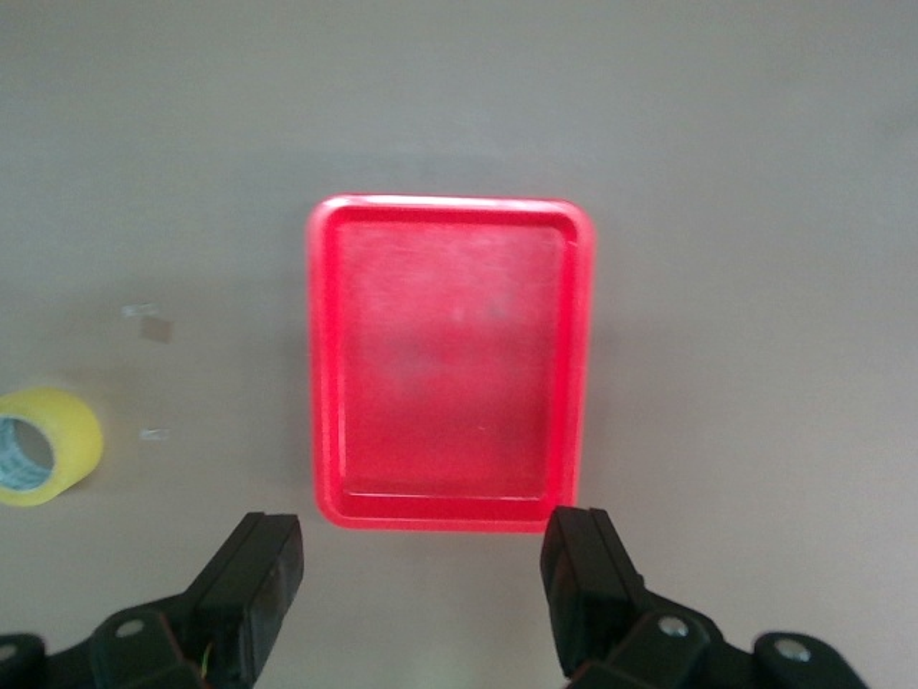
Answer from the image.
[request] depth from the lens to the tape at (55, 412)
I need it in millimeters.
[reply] Its depth is about 545 mm.
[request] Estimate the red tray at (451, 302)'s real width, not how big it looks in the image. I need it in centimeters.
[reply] Probably around 26.3 cm.
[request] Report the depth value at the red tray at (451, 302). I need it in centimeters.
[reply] Roughly 55.1 cm.
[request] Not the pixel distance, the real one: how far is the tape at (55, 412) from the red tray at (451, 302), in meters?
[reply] Best guess: 0.408 m.
